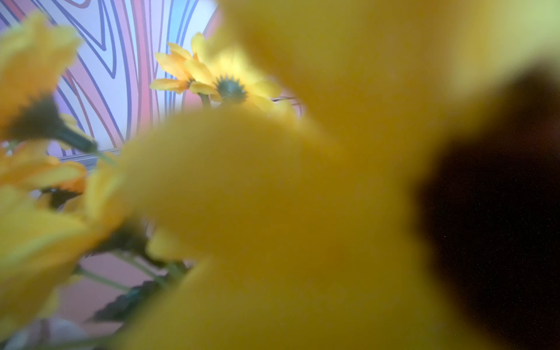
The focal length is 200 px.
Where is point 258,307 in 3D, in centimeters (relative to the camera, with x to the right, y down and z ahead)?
(-0.4, 2.2, 3.4)

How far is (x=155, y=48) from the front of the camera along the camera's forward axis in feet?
0.99

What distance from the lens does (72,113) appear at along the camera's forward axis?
0.30 m

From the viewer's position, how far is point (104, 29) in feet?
0.91

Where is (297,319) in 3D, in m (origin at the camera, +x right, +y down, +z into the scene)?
(0.003, 0.023, 0.033)

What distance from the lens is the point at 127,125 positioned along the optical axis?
329mm

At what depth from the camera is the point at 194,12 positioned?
29.6 cm

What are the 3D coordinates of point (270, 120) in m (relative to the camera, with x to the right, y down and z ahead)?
(-0.003, -0.013, 0.052)

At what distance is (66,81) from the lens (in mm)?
286

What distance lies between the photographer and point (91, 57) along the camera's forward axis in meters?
0.28

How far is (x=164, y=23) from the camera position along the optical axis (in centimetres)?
29.2

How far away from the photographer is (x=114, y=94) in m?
0.31
